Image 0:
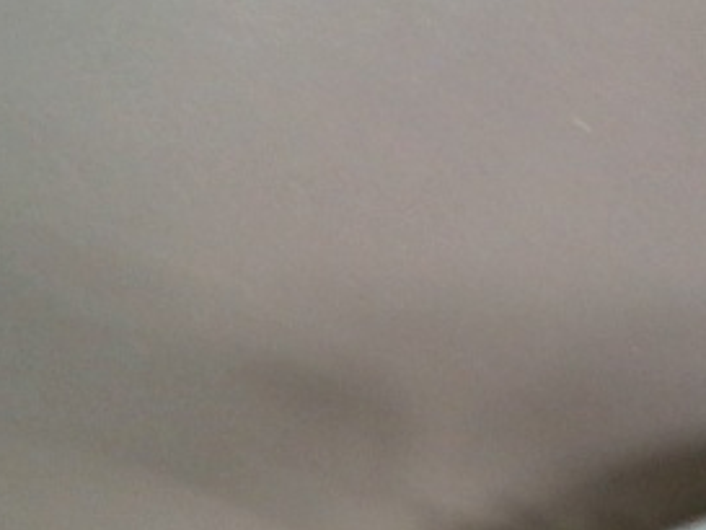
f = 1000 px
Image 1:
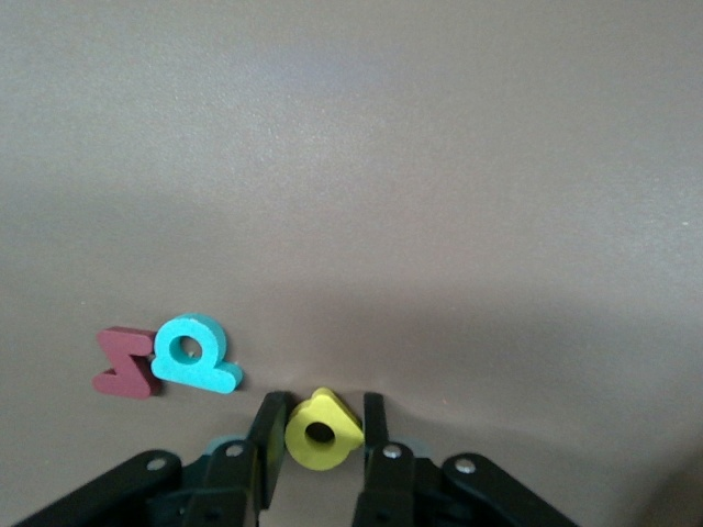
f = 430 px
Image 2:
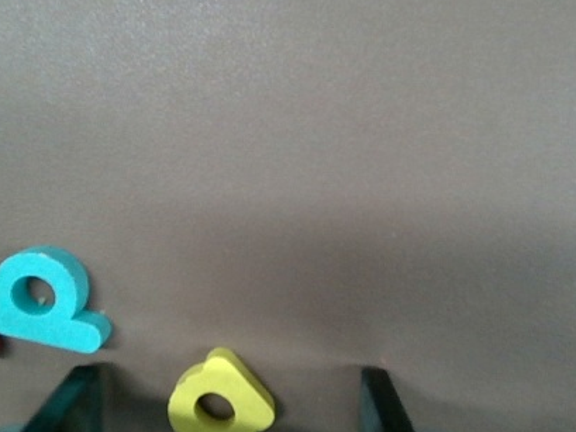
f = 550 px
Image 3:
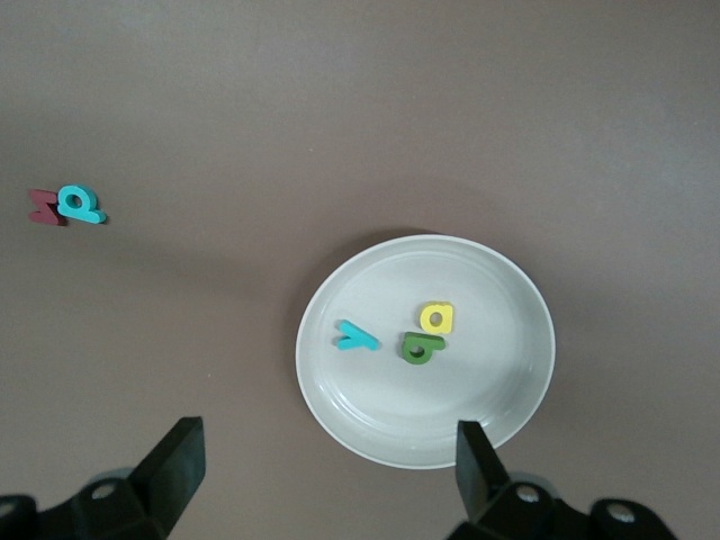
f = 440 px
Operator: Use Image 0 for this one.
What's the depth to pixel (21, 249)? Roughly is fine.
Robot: ~22cm
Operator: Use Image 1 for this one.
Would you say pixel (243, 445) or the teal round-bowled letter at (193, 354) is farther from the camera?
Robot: the teal round-bowled letter at (193, 354)
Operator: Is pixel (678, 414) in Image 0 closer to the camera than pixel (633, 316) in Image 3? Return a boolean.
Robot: true
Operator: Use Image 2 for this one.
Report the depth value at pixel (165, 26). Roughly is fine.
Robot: ~14cm
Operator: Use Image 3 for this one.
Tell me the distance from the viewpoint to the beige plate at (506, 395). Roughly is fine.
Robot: ~36cm
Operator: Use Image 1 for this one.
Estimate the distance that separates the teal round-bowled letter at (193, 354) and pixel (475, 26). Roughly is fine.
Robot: ~15cm
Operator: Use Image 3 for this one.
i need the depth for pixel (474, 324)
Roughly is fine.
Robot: ~35cm
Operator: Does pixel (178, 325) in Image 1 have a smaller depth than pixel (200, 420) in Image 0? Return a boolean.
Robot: true
